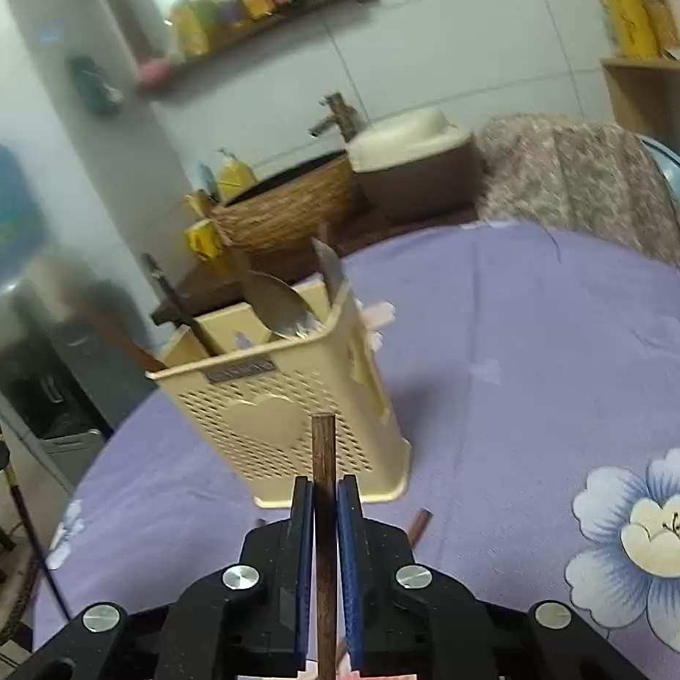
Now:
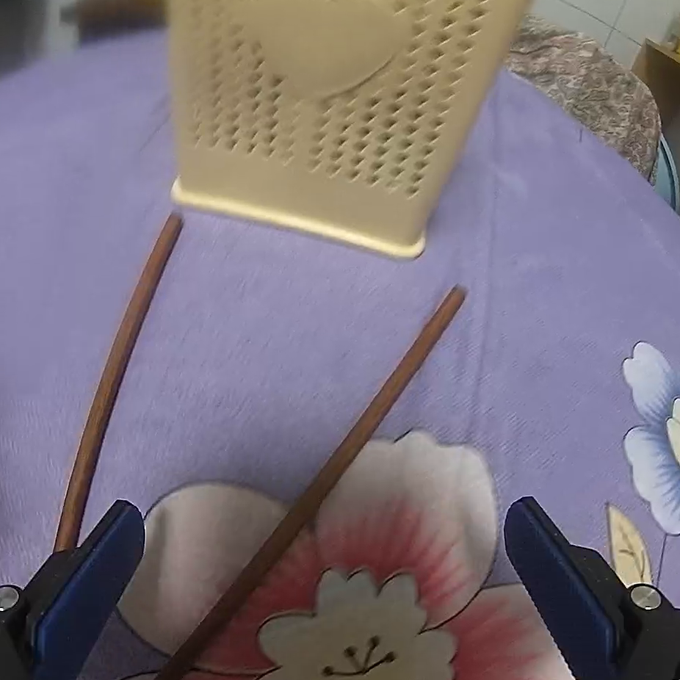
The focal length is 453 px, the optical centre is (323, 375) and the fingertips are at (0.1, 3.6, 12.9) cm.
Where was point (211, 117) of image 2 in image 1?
[249, 466]
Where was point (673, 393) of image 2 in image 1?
[634, 497]
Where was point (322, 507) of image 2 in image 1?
[341, 663]
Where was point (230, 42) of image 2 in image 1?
[231, 434]
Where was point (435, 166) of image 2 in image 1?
[369, 450]
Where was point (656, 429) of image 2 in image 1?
[606, 543]
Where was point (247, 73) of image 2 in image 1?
[250, 444]
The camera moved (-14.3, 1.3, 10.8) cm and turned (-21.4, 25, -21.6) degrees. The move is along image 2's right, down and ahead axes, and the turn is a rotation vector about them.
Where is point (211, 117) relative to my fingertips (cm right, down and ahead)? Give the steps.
Match in image 1: (249, 466)
Lens distortion: noticeable, but triangulation still works here
Corrected for the turn = (249, 466) rotated by (21.4, -25, 21.6) degrees = (14, 212)
Shift in x = 14 - 211 = -197 px
Pixels from centre = 14 - 323 = -309 px
Depth = (focal length * move right - pixels from centre * move ahead) / shift = (453 * (-14.3) - (-309) * 10.8) / (-197) = (-6477.9 - (-3337.2)) / (-197) = -3140.7 / (-197) = 15.9 cm
Right of the camera ~ -4.6 cm
Down from the camera ~ -10.5 cm
Offset = (right, down, depth) - fingertips = (-4.6, -10.5, 15.9) - (0.1, 3.6, 12.9) = (-4.7, -14.1, 3.0) cm
Would the fingertips close on that exact spot? no
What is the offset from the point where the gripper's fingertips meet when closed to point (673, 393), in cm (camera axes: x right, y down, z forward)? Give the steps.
Match in image 1: (634, 497)
Lens distortion: too large to triangulate
Depth by eye ~ 19.9 cm
Right of the camera ~ 19.8 cm
Down from the camera ~ 1.0 cm
Offset = (right, down, depth) - fingertips = (19.8, 1.0, 19.9) - (0.1, 3.6, 12.9) = (19.7, -2.6, 7.0) cm
Would the fingertips close on that exact spot? no
